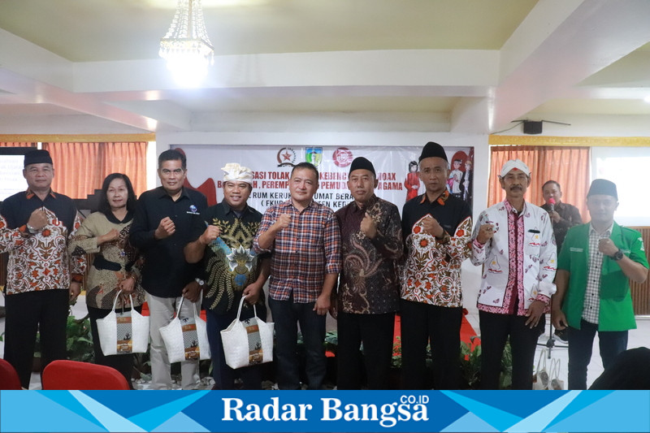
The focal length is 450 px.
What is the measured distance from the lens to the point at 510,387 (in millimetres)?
2457

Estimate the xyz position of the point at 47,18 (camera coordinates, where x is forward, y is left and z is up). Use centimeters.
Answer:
(274, 169, 121)

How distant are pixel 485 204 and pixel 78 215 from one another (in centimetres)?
439

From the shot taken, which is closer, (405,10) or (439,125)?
(405,10)

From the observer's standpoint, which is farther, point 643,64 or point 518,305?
point 643,64

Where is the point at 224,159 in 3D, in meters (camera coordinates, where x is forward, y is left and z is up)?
(5.71, 1.27, 0.72)

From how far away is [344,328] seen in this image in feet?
7.57

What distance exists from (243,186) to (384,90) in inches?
61.5

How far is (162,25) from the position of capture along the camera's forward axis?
2.82 meters

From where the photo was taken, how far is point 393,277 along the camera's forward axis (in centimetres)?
228

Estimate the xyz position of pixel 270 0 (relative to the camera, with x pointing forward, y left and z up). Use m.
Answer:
(2.42, 0.29, 1.16)

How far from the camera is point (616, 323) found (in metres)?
2.15

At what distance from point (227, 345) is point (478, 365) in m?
1.48

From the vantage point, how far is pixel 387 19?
267 centimetres

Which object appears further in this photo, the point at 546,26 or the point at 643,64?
the point at 643,64

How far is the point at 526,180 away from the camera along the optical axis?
2.22 metres

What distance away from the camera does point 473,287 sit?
17.6 ft

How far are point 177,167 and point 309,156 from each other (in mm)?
3300

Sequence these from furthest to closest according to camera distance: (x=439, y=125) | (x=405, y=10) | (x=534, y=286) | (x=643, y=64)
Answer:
(x=439, y=125)
(x=643, y=64)
(x=405, y=10)
(x=534, y=286)

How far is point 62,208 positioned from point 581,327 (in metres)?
2.80

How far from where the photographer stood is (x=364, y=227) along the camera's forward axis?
6.90ft

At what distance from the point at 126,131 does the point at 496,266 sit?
540cm

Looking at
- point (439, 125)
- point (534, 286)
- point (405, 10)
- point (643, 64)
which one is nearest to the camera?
point (534, 286)
